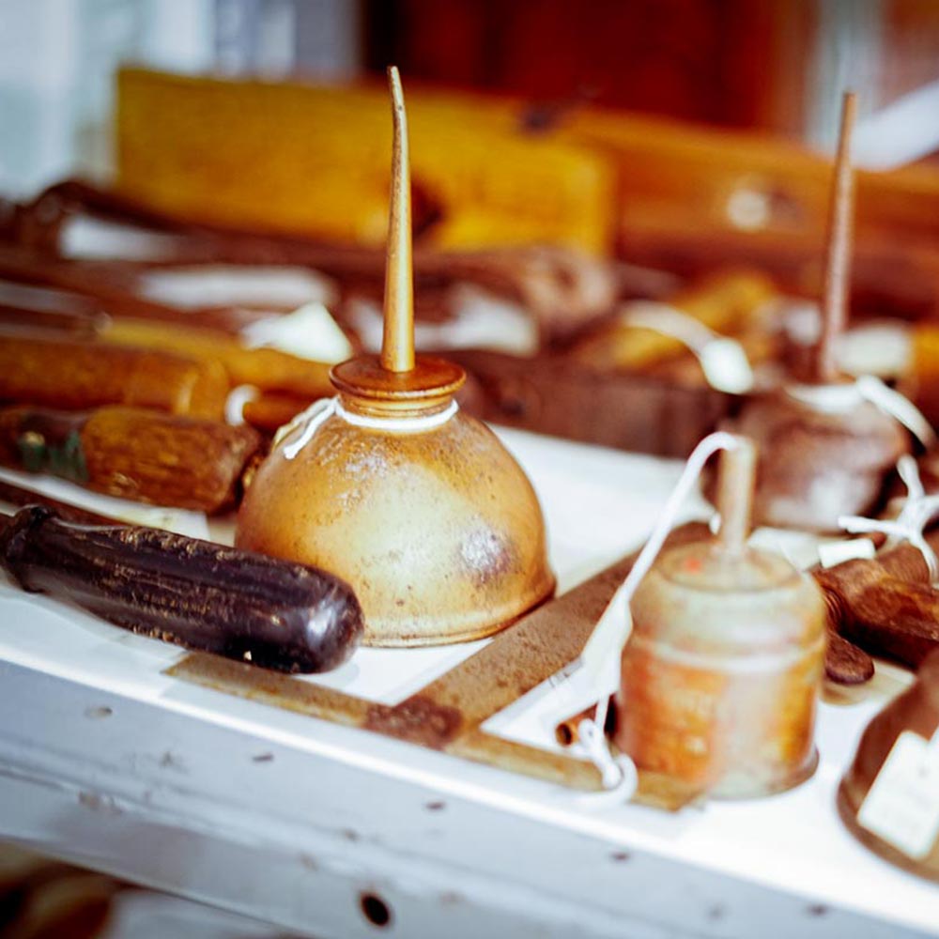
To fit around the small rusty oil can seen at [725, 659], the fingers should spread 5.7 cm.
Measured end to end, the yellow wooden block seen at [349, 162] is approximately 31.6 cm.
Along its longest axis, the small rusty oil can seen at [725, 659] measures 9.9 cm.
For the yellow wooden block seen at [349, 162] versus the white string tag seen at [617, 614], closer to the camera is the white string tag.
In this image, the depth of the small rusty oil can seen at [725, 659] is roughly 62.3 cm.
